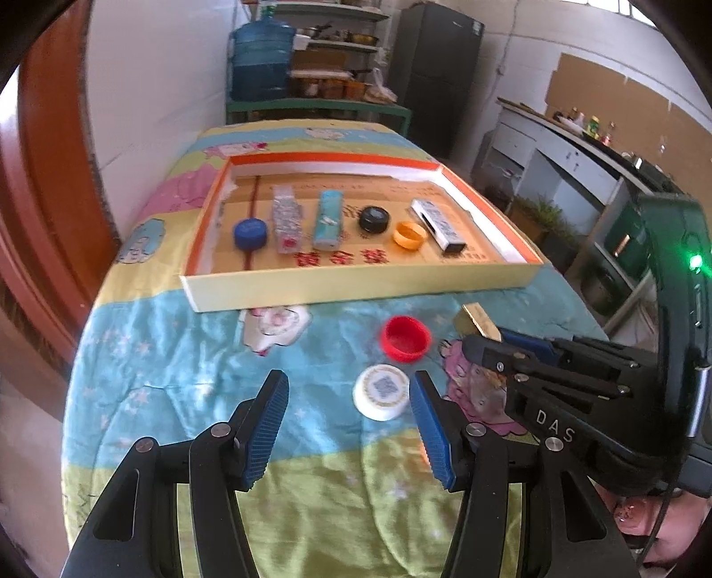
Next: the point at (394, 82) or the point at (120, 244), which is closer to the camera? The point at (120, 244).
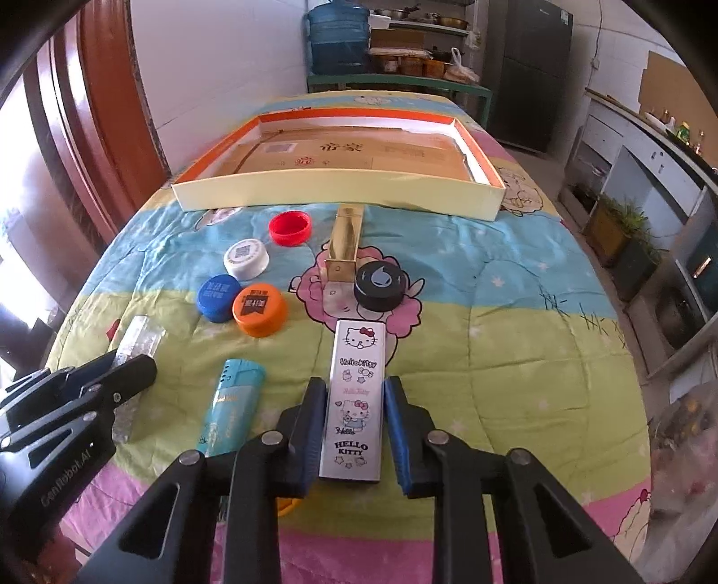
Next: the point at (169, 494) or the point at (322, 277), which is closer to the camera? The point at (169, 494).
